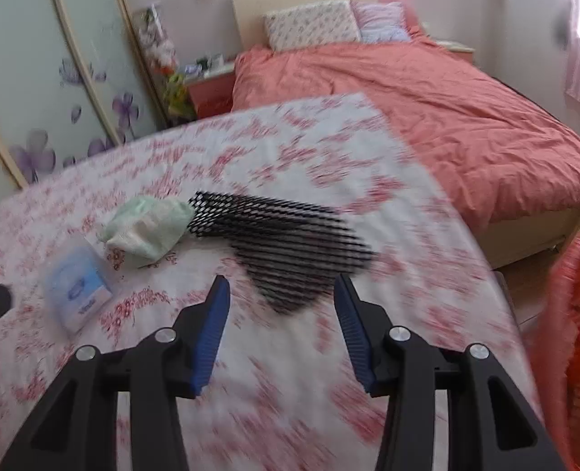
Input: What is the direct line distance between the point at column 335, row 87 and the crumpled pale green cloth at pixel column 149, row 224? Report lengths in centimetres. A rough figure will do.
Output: 113 centimetres.
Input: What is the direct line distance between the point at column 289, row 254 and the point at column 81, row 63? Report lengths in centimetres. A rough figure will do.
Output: 182 centimetres.
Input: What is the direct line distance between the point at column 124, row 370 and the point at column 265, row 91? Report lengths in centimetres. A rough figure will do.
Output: 130 centimetres.
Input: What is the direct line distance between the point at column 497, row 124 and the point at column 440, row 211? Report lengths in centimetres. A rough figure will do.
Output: 88 centimetres.
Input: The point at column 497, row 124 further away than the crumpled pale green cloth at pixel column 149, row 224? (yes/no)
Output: Yes.
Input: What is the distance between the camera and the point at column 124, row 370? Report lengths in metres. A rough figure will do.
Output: 0.07 metres.
